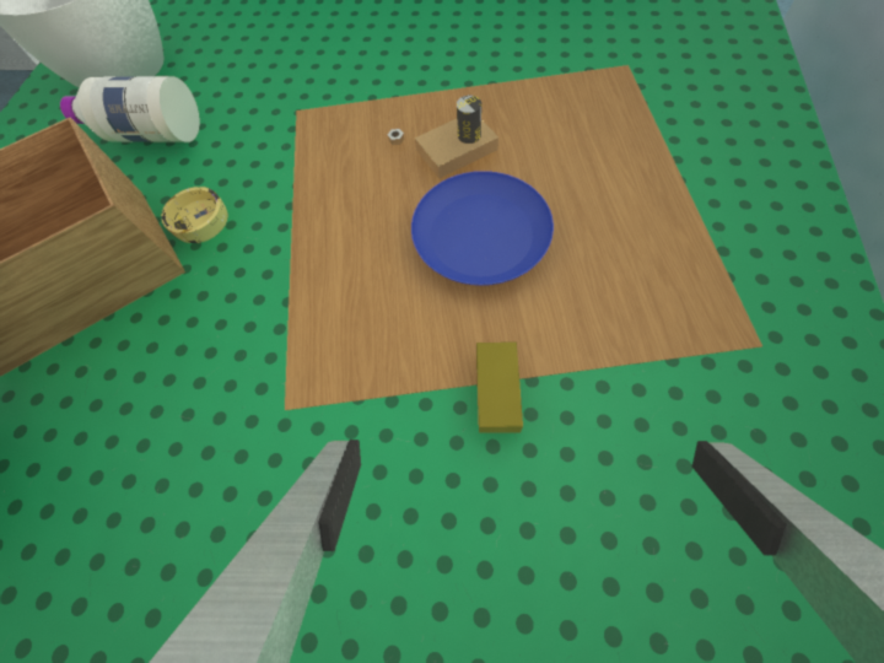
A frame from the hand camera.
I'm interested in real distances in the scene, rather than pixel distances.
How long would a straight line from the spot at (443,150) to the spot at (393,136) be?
7.6 centimetres.
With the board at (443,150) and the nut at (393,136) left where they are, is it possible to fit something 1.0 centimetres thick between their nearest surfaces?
Yes.
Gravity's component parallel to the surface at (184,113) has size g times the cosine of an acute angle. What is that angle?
0°.
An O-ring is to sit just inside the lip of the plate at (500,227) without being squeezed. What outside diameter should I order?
13.7 centimetres.
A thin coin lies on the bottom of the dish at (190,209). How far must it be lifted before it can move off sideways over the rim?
1.4 centimetres.
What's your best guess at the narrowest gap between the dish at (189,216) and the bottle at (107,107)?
8.1 centimetres.
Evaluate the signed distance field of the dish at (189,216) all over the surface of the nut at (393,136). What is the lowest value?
19.8 centimetres.
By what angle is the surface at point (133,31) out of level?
80°.
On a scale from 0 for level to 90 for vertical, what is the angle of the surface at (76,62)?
79°.
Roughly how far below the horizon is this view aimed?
64°.
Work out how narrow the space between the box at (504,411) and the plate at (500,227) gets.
6.0 centimetres.
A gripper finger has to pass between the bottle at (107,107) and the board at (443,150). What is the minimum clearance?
27.7 centimetres.
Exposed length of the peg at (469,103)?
3.9 centimetres.
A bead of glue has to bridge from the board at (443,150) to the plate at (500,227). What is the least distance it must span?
2.0 centimetres.
